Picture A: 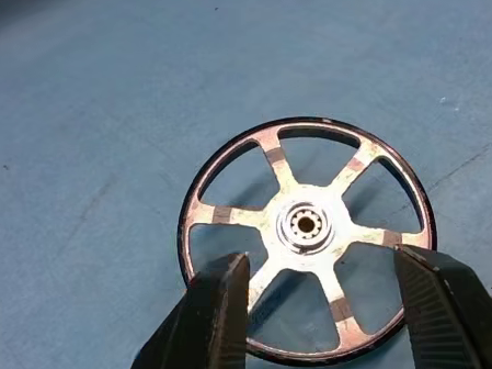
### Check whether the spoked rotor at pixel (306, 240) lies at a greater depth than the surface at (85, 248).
No.

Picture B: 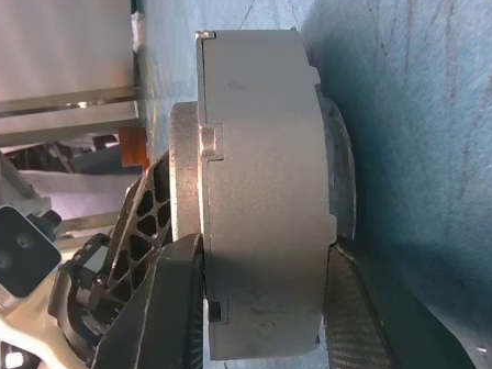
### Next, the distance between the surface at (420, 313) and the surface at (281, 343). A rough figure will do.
4 cm.

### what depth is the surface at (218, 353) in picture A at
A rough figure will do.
7 cm.

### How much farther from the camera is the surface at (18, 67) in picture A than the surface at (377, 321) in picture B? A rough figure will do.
22 cm.

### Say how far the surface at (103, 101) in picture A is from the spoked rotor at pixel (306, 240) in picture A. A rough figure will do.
16 cm.

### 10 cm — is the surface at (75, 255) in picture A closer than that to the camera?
No.

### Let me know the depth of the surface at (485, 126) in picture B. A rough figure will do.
8 cm.

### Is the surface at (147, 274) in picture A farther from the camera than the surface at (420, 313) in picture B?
Yes.

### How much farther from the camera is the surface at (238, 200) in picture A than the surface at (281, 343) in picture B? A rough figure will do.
9 cm.

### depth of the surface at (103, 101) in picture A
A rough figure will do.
25 cm.

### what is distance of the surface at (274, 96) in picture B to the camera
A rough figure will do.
9 cm.

